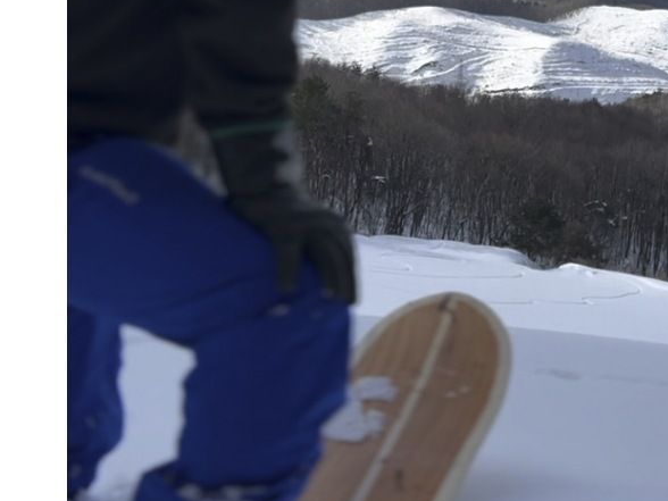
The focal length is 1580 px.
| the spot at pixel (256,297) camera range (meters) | 1.81 |
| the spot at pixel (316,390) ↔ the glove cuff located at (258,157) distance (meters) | 0.28 |
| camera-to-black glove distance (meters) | 1.82 |
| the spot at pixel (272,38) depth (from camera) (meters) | 1.82 |
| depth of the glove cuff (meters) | 1.82 |
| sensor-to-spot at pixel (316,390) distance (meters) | 1.83 |
